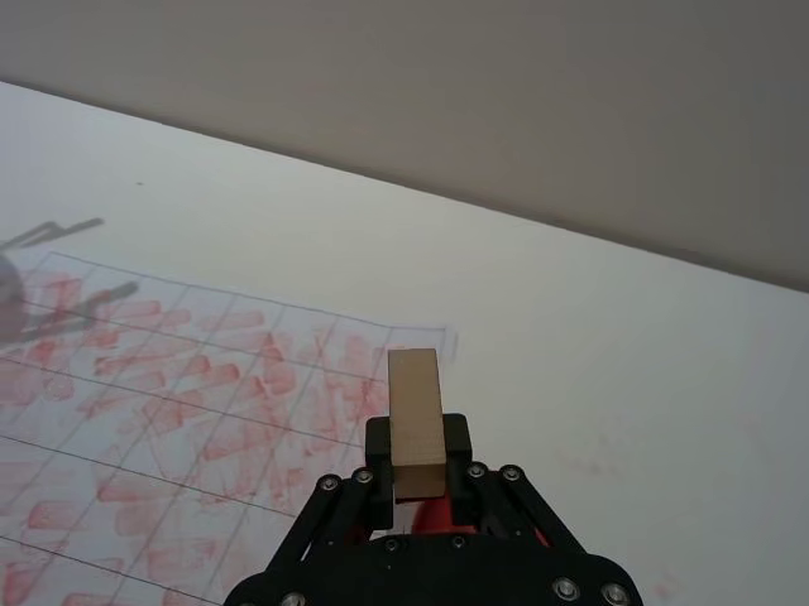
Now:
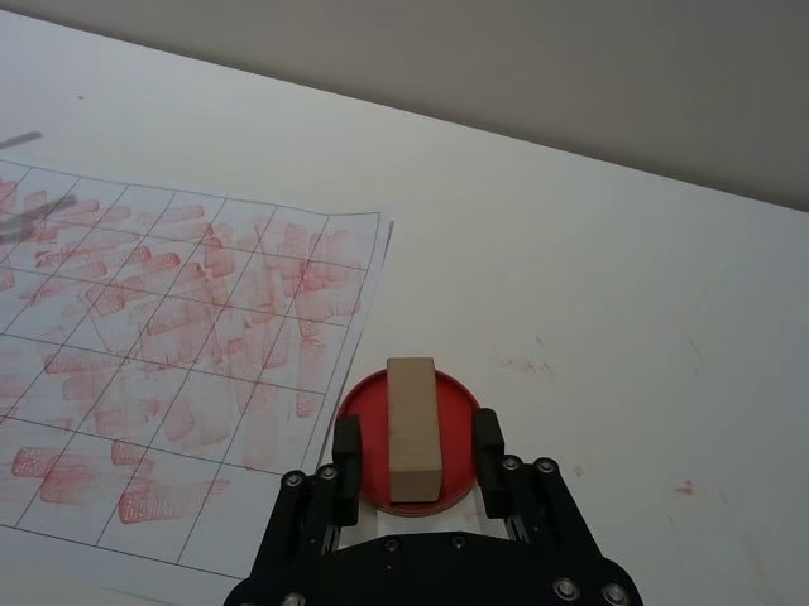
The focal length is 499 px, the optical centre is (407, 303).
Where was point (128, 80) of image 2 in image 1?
[192, 173]
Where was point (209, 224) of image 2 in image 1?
[268, 332]
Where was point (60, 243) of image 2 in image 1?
[120, 348]
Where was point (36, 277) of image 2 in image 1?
[94, 386]
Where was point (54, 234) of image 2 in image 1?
[115, 337]
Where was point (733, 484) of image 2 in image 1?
out of view
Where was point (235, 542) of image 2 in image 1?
out of view
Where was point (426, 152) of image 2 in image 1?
[489, 260]
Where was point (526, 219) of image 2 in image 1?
[595, 338]
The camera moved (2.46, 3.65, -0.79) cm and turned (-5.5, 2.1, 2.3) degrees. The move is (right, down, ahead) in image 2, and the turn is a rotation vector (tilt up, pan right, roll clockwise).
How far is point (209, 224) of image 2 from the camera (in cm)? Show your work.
Match in image 1: (268, 332)
Lens distortion: small
Without the rotation = (268, 332) rotated by (5.5, -2.1, -2.3) degrees = (249, 290)
Parallax in y = 290 - 224 = 66 px
Pixels from centre = 290 - 303 = -13 px
Depth = (focal length * move down - pixels from centre * move ahead) / parallax = (499 * 3.65 - (-13) * (-0.79)) / 66 = (1821.35 - 10.27) / 66 = 1811.08 / 66 = 27.4 cm
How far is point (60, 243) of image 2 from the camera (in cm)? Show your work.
Match in image 1: (120, 348)
Lens distortion: small
Without the rotation = (120, 348) rotated by (5.5, -2.1, -2.3) degrees = (98, 312)
Parallax in y = 312 - 243 = 69 px
Pixels from centre = 312 - 303 = 9 px
Depth = (focal length * move down - pixels from centre * move ahead) / parallax = (499 * 3.65 - 9 * (-0.79)) / 69 = (1821.35 - (-7.11)) / 69 = 1828.46 / 69 = 26.5 cm
